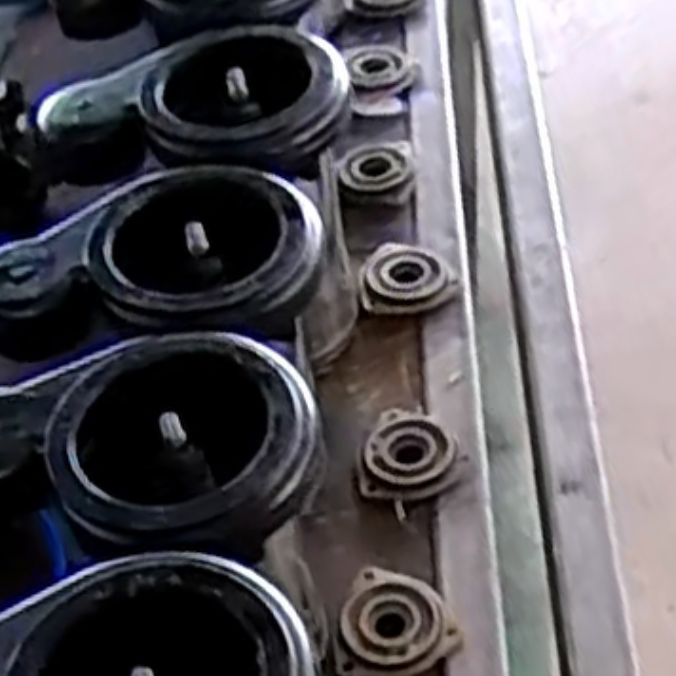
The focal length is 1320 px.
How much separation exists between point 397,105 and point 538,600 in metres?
0.81

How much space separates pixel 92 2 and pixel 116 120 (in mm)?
134

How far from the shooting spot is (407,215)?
3.073 feet

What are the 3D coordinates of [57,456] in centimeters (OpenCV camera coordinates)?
(-12.1, 5.1, 56.6)

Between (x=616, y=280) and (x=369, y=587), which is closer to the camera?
(x=369, y=587)

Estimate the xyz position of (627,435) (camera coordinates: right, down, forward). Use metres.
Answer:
(0.387, 0.131, 1.757)

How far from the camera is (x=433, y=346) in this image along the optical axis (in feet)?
2.80

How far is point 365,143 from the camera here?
98.0 centimetres

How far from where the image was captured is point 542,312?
858 mm

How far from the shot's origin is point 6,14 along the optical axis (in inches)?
46.15

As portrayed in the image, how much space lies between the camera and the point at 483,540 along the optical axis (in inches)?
28.82

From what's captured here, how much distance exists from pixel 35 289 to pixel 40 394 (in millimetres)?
77

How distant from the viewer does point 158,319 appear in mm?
614

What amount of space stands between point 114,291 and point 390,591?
216 millimetres

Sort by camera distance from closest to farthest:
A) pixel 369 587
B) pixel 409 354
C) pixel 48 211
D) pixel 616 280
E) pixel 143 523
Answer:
1. pixel 143 523
2. pixel 369 587
3. pixel 409 354
4. pixel 48 211
5. pixel 616 280

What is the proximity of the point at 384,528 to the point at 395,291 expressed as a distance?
187 mm

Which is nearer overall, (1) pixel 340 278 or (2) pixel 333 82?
(2) pixel 333 82

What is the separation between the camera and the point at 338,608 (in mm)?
692

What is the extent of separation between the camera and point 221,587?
19.58 inches

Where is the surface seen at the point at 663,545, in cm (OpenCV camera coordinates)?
(41.2, 26.2, 164.4)

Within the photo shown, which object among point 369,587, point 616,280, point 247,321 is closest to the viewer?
point 247,321

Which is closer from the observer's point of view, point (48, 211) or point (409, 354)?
point (409, 354)

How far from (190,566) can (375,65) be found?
0.65m
